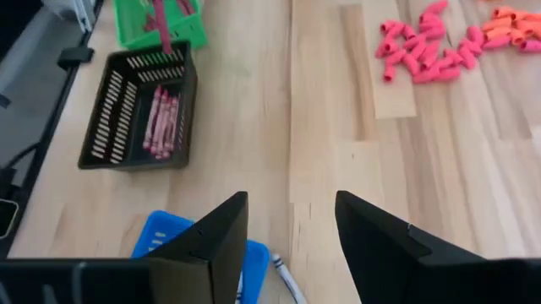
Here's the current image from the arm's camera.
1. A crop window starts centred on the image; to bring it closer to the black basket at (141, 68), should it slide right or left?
left
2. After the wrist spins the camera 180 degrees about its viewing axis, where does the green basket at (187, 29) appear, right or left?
right
